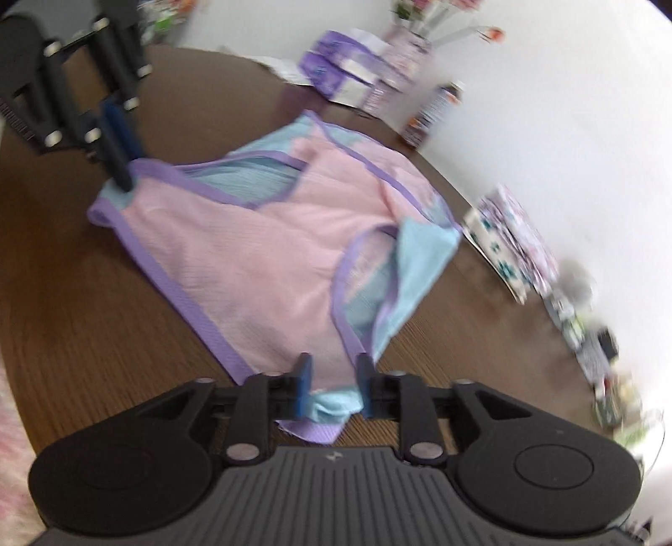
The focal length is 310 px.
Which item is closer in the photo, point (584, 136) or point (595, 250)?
point (584, 136)

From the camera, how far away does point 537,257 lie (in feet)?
1.38

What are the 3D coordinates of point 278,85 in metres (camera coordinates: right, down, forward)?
(-0.112, -0.388, 0.520)

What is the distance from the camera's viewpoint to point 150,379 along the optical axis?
133 mm

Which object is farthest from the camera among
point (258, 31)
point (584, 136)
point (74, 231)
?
point (258, 31)

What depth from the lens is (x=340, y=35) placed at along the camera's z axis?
529 millimetres

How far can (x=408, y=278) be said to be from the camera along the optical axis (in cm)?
29.8

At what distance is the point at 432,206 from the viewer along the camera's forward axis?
1.599 ft

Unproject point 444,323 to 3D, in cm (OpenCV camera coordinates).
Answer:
(11.0, 3.9, 30.2)

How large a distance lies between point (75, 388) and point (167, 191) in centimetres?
15.6

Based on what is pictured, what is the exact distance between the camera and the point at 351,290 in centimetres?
24.6

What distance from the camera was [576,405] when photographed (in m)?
0.38

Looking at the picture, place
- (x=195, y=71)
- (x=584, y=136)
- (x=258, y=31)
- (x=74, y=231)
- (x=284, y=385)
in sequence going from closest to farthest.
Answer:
(x=284, y=385)
(x=74, y=231)
(x=195, y=71)
(x=584, y=136)
(x=258, y=31)

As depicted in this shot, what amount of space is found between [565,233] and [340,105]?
1.947 feet

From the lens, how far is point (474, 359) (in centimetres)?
29.3

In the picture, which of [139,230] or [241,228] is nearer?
[139,230]

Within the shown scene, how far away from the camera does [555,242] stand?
0.59m

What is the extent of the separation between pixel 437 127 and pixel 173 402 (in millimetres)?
778

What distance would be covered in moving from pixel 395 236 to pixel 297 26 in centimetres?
96.9

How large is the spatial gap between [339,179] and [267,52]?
96.1 centimetres

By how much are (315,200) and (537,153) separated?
0.58 metres

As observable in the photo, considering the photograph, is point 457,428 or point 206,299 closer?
point 457,428

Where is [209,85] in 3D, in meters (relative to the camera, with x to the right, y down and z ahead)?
(-0.190, -0.299, 0.376)
